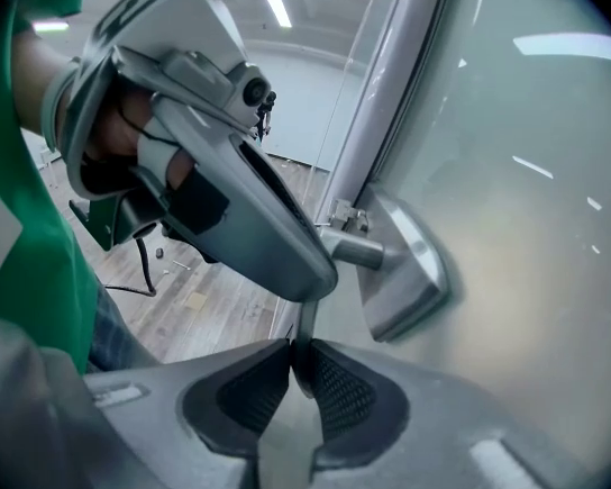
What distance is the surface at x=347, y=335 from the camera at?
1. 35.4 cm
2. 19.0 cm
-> 2
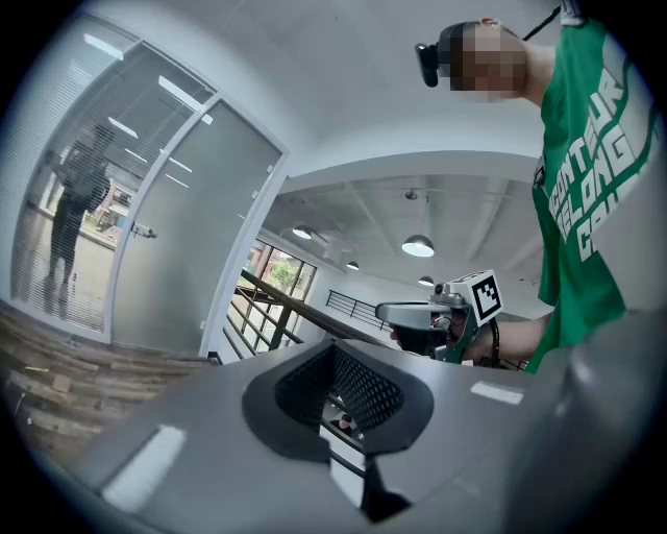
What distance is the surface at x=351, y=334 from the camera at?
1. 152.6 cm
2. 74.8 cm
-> 2
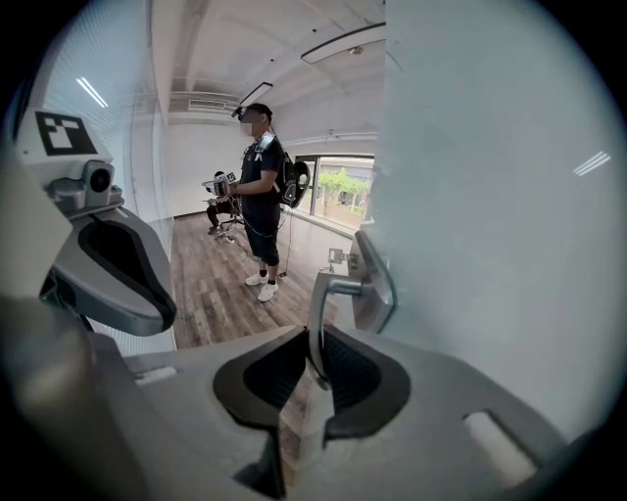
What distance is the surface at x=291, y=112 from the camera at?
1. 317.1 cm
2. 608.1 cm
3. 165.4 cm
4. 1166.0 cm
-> 1
